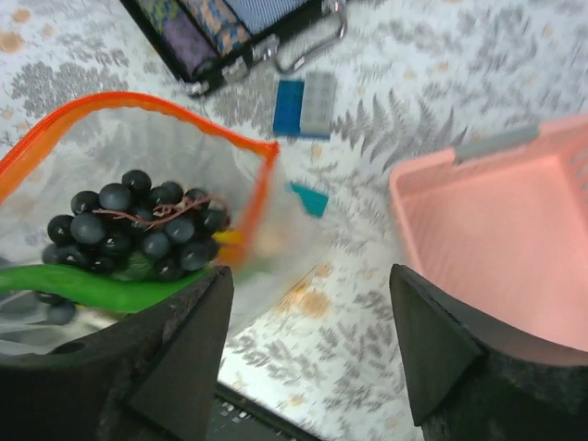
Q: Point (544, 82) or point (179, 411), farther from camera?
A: Point (544, 82).
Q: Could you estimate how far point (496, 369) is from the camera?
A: Around 0.061 meters.
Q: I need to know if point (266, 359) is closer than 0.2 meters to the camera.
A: No.
